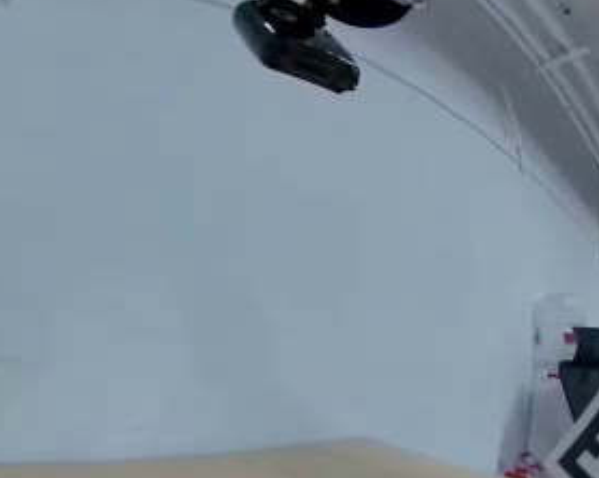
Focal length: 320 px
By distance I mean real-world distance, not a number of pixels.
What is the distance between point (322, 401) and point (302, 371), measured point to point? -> about 9.9 centimeters
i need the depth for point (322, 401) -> about 74.1 centimeters
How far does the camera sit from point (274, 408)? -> about 67.5 centimeters
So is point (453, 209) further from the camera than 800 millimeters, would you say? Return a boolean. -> true
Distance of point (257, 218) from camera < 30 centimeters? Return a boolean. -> false
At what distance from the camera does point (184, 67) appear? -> about 74.7 centimeters
